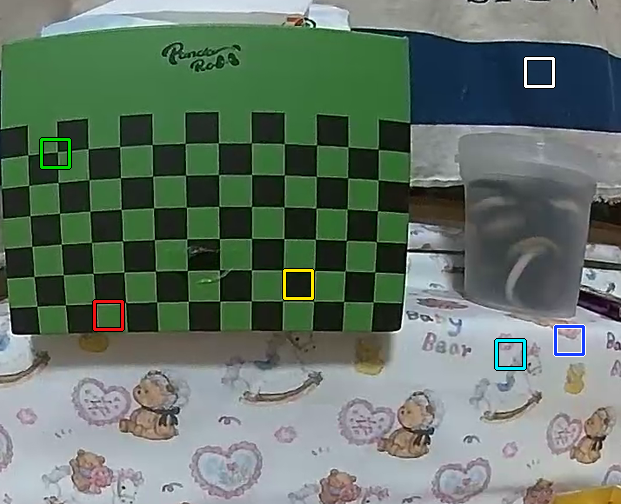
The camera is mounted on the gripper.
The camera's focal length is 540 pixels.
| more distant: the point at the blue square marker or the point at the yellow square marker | The point at the blue square marker. |
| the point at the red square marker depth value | 215 millimetres. |
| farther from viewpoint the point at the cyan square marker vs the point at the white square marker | The point at the white square marker. |
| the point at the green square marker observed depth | 204 millimetres. |
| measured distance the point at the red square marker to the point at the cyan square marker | 208 millimetres. |
